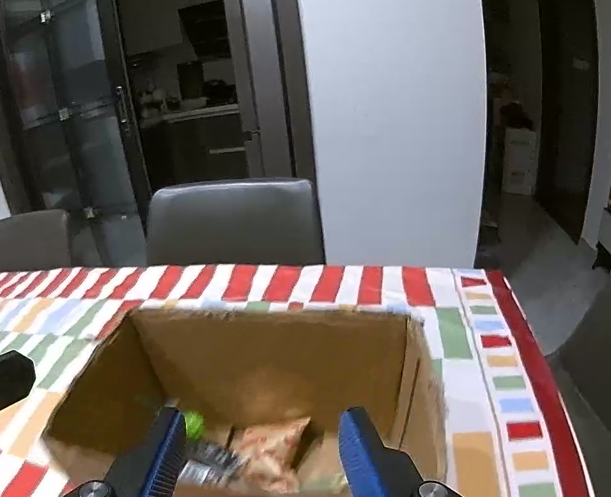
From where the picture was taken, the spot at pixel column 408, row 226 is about 1.40 m away.
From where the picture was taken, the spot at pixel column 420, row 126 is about 1.24 m away.
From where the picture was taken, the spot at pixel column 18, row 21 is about 1.28 m away.
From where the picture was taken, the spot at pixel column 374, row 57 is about 1.16 m away.
